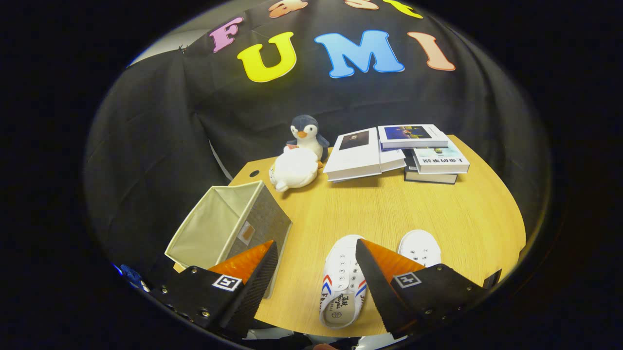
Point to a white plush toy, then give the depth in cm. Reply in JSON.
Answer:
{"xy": [294, 169], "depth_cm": 48.9}

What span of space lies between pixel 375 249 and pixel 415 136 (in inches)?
19.12

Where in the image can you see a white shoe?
(340,282)

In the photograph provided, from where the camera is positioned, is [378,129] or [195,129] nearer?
[378,129]

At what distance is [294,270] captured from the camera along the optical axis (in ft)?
0.988

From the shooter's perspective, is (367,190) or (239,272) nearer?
(239,272)

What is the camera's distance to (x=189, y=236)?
27.0 centimetres

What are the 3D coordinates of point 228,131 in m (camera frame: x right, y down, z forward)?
(-0.552, -0.360, 0.852)

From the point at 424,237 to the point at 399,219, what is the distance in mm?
102

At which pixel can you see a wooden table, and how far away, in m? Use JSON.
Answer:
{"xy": [438, 209], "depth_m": 0.302}

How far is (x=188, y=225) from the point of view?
0.904 feet

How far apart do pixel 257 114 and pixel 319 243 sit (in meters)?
0.784

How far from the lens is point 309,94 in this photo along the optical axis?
2.124ft

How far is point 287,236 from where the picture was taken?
0.386m

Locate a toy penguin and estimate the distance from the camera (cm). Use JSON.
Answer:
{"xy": [306, 134], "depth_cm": 53.9}

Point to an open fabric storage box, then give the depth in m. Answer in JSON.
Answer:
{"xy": [228, 225], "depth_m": 0.406}

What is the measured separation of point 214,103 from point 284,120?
19.18 inches

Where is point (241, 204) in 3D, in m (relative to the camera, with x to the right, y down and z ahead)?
(-0.196, 0.070, 0.384)

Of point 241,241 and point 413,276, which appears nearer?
point 413,276

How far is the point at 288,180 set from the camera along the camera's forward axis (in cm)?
49.8

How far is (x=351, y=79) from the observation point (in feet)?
1.803

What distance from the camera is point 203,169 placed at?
877mm
